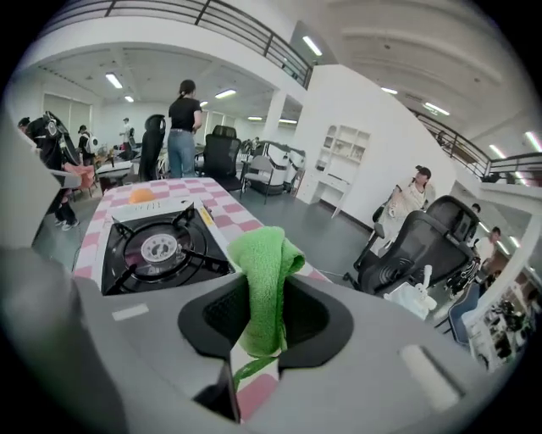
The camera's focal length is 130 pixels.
1. I need to know if pixel (280, 305) is closer than 0.04 m to the camera.
no
2. Identify whichever of the cloth located at (262, 284) and pixel (310, 97) lies farther from the camera.
Pixel (310, 97), by depth.
3. Determine whether the stove located at (156, 245) or pixel (218, 130) is closer to the camera.
It looks like the stove located at (156, 245) is nearer.
4. Please tell me the depth of pixel (231, 149) as seen from the camera. A rough figure will do.
Depth: 1.7 m.
